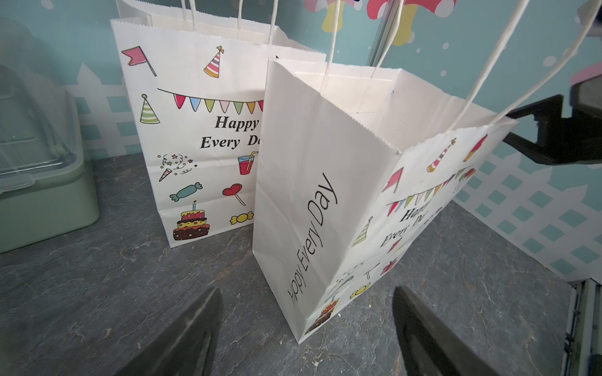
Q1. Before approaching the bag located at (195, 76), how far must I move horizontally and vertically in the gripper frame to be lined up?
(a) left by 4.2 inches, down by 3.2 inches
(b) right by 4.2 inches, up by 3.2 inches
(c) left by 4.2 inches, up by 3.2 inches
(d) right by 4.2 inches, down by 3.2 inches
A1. (c)

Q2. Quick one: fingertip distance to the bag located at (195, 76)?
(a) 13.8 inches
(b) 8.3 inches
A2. (b)

